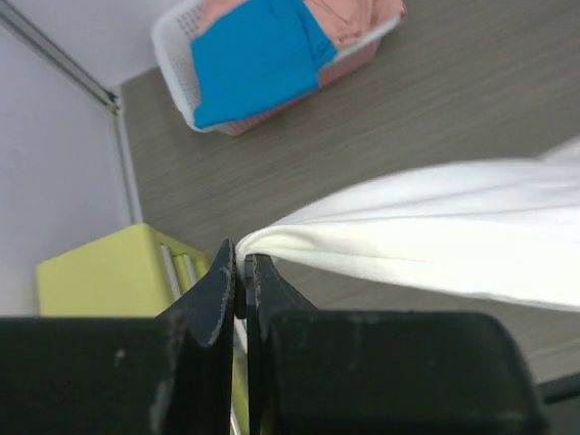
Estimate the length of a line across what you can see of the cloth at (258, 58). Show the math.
Real span ≈ 20.3 cm
Edges: (200, 94), (316, 23)
Span in the image = √((316 − 200)² + (94 − 23)²) = 136 px
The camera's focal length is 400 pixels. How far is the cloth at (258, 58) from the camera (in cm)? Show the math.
Depth = focal length × real span ÷ span in the image = 400 × 20.3 ÷ 136 = 59.7 cm
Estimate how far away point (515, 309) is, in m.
0.482
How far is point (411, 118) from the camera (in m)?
0.603
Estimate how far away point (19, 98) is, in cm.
58.6
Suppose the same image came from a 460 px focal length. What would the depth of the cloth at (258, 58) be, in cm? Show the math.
Depth = focal length × real span ÷ span in the image = 460 × 20.3 ÷ 136 = 68.7 cm
